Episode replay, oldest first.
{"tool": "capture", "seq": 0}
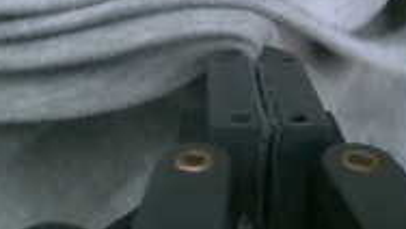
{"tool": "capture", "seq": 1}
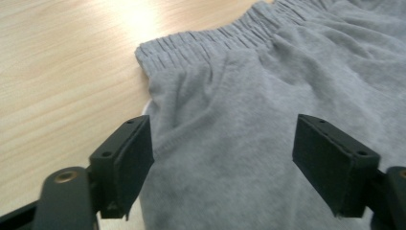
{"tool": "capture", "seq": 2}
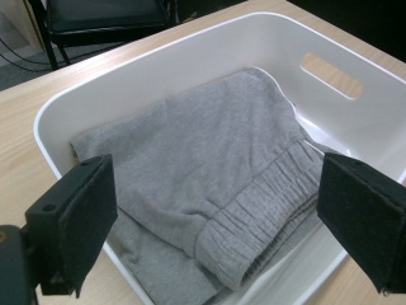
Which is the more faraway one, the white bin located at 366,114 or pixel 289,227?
white bin located at 366,114

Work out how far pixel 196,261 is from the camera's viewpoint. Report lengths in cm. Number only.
21.1

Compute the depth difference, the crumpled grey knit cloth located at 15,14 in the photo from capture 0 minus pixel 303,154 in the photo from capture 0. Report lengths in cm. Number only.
3.1

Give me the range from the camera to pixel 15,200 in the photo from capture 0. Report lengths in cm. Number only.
16.6

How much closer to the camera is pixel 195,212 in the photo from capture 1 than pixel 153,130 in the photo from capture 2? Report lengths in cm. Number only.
15.0

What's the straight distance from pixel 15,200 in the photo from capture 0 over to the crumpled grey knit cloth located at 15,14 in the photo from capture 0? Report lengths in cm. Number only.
7.8

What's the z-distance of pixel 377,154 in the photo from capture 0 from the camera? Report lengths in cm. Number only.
7.4

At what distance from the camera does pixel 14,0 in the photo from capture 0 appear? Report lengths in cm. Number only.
11.0

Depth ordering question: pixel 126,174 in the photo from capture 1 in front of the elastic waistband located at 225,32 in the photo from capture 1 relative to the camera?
Yes

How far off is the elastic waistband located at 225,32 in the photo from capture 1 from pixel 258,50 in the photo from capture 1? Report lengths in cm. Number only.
3.6

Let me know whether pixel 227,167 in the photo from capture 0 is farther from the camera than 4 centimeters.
Yes

